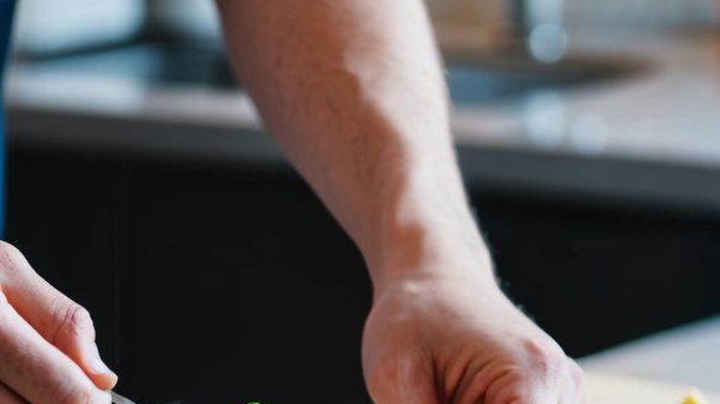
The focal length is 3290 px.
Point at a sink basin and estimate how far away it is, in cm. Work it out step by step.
Pixel: (219, 75)
Opposite edges: (32, 61), (636, 70)
Apparent size = sqrt((636 - 32)^2 + (70 - 61)^2) = 604 px
True size: about 45.9 cm
Depth = focal length * true size / apparent size = 3290 * 45.9 / 604 = 250.0 cm
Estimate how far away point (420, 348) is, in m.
1.290
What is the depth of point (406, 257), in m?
1.343
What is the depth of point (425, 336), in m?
1.291
